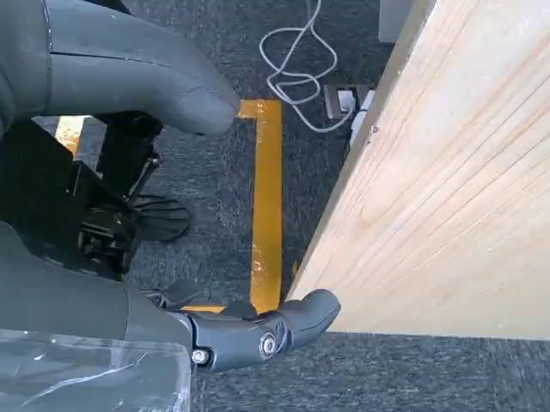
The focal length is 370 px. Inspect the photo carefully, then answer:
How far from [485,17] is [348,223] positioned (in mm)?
174

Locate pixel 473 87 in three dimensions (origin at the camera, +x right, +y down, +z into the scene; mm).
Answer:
(85, -51, 167)

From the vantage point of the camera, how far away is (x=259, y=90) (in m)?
1.02

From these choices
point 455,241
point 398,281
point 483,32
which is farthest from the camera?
point 398,281

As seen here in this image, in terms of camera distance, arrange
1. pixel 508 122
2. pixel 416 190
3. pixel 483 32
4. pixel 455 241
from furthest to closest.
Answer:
1. pixel 455 241
2. pixel 416 190
3. pixel 508 122
4. pixel 483 32

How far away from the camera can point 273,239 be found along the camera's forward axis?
2.671 ft

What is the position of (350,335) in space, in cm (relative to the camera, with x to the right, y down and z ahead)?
(14.4, 25.0, 73.1)

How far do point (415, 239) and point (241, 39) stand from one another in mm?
989

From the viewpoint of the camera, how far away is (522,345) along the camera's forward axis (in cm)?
75.5

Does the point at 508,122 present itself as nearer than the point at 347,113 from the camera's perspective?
Yes

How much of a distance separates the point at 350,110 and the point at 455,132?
0.84m

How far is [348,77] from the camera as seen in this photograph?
1070 mm

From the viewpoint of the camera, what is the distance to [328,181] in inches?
35.42

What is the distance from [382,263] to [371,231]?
3.20 inches

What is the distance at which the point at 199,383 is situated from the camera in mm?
663

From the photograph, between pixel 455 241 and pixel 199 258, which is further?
pixel 199 258

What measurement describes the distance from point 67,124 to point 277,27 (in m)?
0.69

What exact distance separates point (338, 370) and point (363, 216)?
0.52 m

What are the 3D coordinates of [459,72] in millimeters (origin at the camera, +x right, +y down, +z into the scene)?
(75, -55, 159)

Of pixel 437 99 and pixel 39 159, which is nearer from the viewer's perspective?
pixel 437 99

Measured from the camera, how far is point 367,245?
0.33 m

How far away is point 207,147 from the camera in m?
0.91

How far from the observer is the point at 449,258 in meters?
0.36
